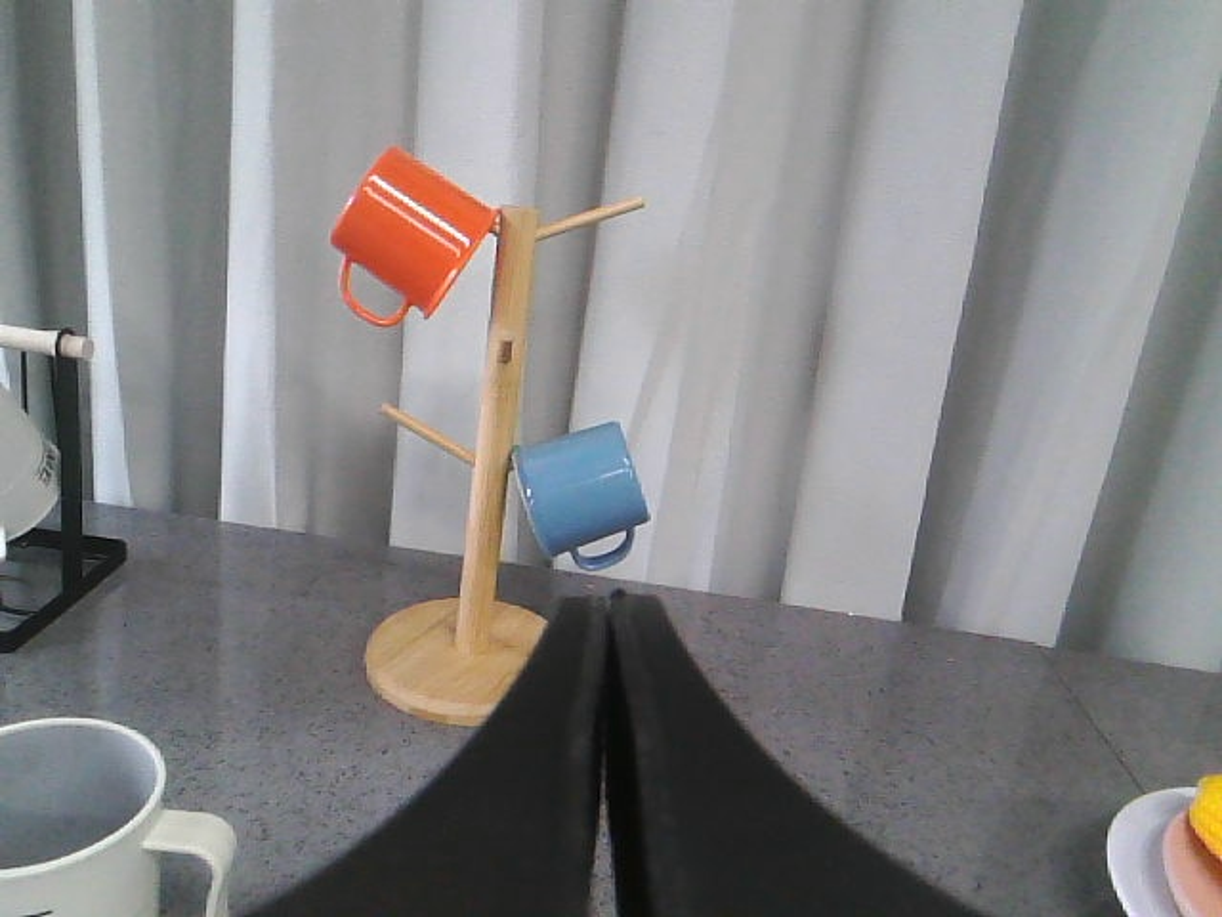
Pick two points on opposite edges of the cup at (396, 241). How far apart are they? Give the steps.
True size ≈ 6.9 cm
Opposite edges: (344, 207), (453, 280)
Size in the image = sqrt((453 - 344)^2 + (280 - 207)^2) = 131 px
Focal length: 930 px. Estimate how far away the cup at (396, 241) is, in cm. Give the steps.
Depth = focal length * true size / size in the image = 930 * 6.9 / 131 = 49.0 cm
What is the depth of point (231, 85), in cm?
64.8
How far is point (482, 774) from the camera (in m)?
0.075
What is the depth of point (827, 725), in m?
0.590
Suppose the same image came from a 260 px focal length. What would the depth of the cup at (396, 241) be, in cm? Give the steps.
Depth = focal length * true size / size in the image = 260 * 6.9 / 131 = 13.7 cm
